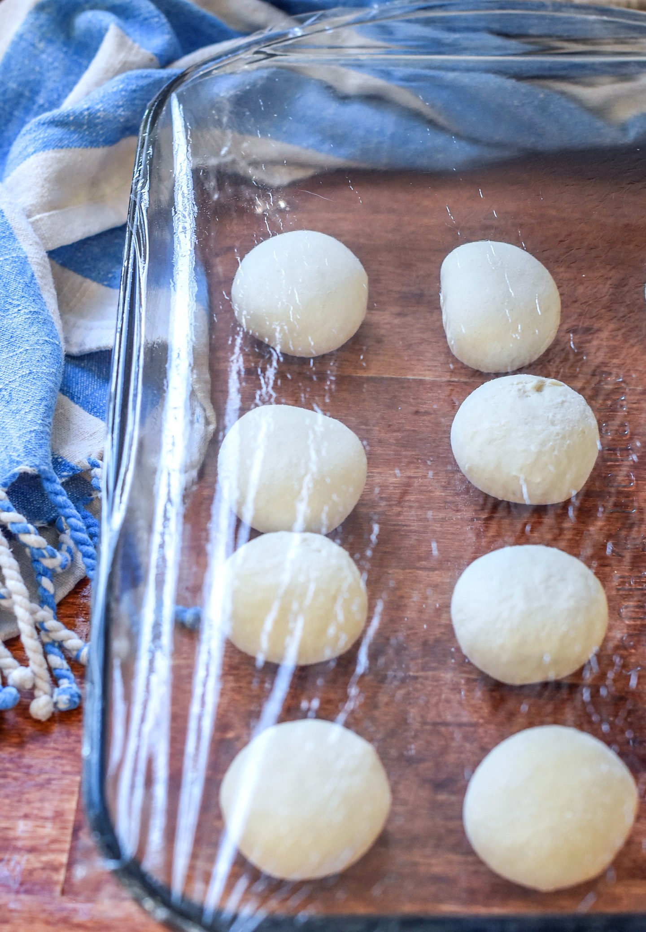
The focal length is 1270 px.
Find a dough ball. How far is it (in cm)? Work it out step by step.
Location: (550, 807)
Endpoints: (466, 833), (634, 781)
Apparent span = √((634 − 466)² + (833 − 781)²) = 176 px
Actual span ≈ 5.0 cm
Distance = focal length × actual span / apparent span = 1270 × 5.0 / 176 = 36.1 cm
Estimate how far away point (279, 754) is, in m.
0.364
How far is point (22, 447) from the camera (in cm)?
43.8
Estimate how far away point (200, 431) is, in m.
0.435
